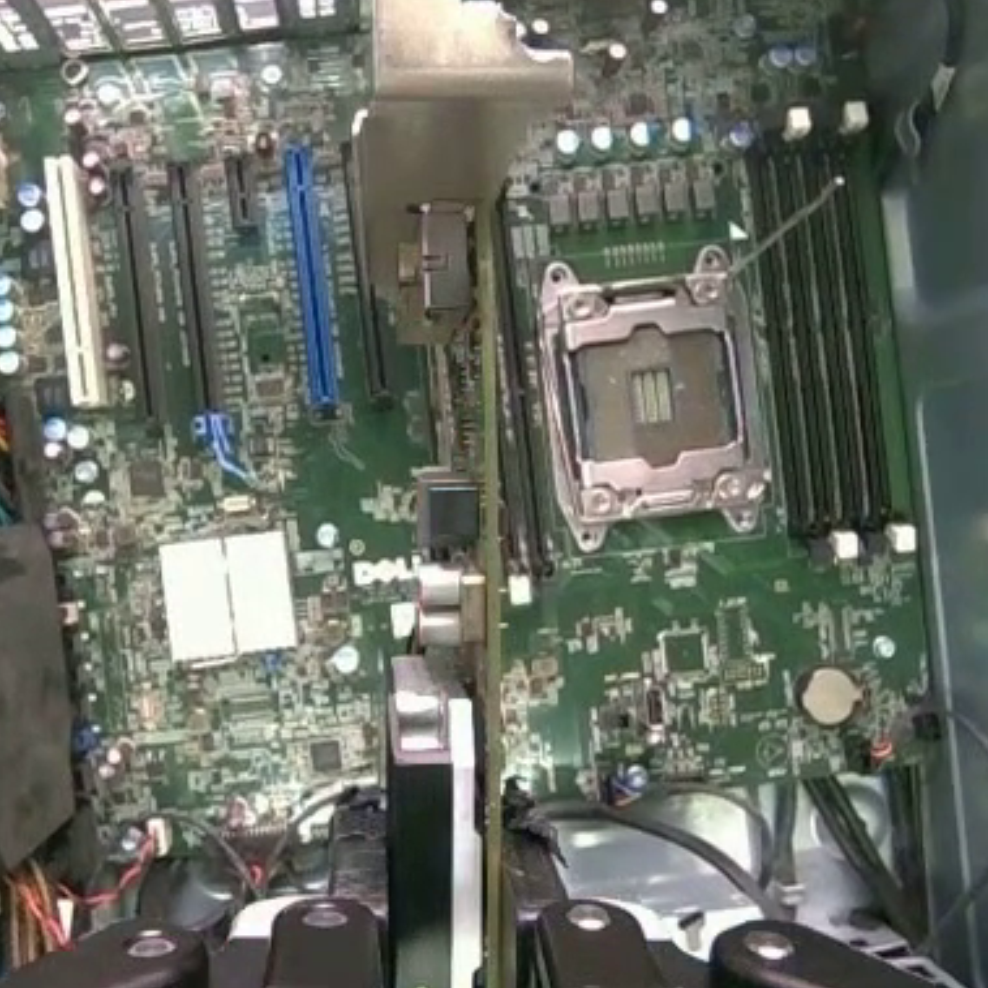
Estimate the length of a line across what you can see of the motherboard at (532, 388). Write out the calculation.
True size ≈ 30.4 cm
Edges: (40, 449), (889, 345)
Size in the image = √((889 - 40)² + (449 - 345)²) = 855 px
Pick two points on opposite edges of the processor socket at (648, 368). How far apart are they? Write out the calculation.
True size ≈ 8.2 cm
Edges: (638, 283), (666, 513)
Size in the image = √((666 - 638)² + (513 - 283)²) = 232 px
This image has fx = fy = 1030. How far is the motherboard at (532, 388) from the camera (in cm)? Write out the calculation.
Depth = focal length · true size / size in the image = 1030 · 30.4 / 855 = 36.6 cm
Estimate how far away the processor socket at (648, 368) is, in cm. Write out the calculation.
Depth = focal length · true size / size in the image = 1030 · 8.2 / 232 = 36.4 cm
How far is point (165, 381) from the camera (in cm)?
36.4
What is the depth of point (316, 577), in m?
0.367
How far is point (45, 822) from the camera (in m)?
0.313
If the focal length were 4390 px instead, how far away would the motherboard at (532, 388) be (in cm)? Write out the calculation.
Depth = focal length · true size / size in the image = 4390 · 30.4 / 855 = 156.1 cm
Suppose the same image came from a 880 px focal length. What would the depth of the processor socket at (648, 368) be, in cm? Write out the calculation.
Depth = focal length · true size / size in the image = 880 · 8.2 / 232 = 31.1 cm
